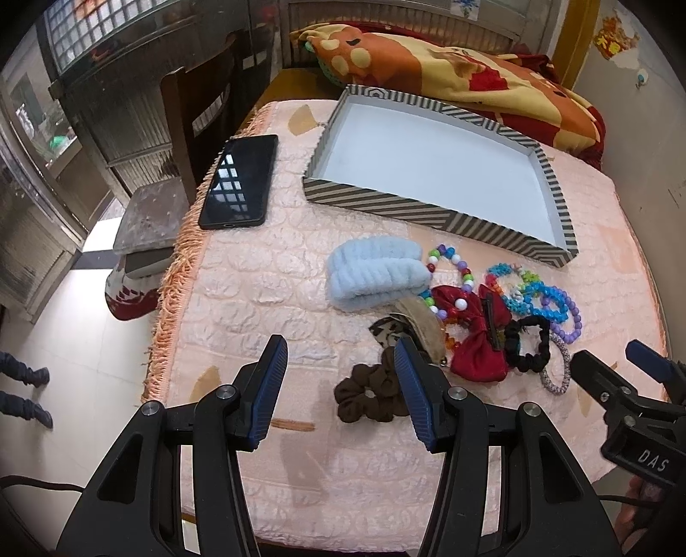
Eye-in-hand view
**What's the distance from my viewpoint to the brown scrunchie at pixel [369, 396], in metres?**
0.166 m

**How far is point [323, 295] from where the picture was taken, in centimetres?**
22.1 cm

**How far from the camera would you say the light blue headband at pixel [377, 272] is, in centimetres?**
19.3 cm

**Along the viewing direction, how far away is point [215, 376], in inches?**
7.2 in

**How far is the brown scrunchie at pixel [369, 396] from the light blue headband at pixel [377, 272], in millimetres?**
89 mm

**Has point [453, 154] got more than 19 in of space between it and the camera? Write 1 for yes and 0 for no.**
0

